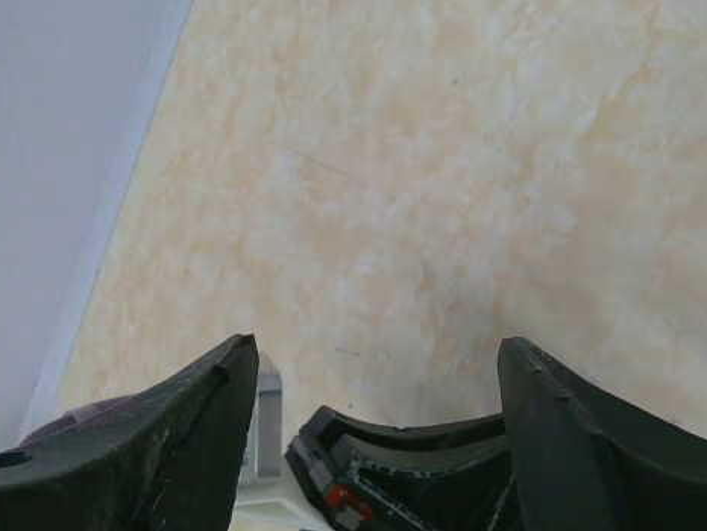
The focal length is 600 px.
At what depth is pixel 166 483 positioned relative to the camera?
0.290ft

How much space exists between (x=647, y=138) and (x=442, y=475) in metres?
0.20

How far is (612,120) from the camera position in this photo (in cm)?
31.3

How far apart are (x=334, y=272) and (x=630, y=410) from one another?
0.36 m

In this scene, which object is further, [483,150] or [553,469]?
[483,150]

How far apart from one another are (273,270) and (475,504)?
0.29 meters

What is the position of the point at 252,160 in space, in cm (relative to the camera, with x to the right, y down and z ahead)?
(-8.7, -9.1, 52.7)

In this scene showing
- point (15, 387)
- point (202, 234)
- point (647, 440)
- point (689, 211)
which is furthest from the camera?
point (15, 387)

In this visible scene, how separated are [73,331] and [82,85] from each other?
30.8 cm

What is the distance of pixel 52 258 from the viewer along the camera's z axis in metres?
0.72

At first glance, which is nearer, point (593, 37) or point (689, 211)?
point (689, 211)

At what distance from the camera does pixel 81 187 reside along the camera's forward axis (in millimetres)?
694

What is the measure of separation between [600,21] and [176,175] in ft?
1.41

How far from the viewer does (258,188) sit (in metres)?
0.52

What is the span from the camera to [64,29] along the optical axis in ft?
1.96

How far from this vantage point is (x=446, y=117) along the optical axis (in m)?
0.39

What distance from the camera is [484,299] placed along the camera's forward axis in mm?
359

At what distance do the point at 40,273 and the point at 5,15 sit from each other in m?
0.29

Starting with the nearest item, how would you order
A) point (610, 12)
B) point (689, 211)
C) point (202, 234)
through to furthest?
point (689, 211)
point (610, 12)
point (202, 234)

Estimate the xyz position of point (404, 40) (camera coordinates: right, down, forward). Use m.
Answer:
(0.036, -0.158, 0.418)

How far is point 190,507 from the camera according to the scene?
99 mm

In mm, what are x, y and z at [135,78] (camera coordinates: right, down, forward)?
(-233, -201, 660)

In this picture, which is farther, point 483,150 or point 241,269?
point 241,269
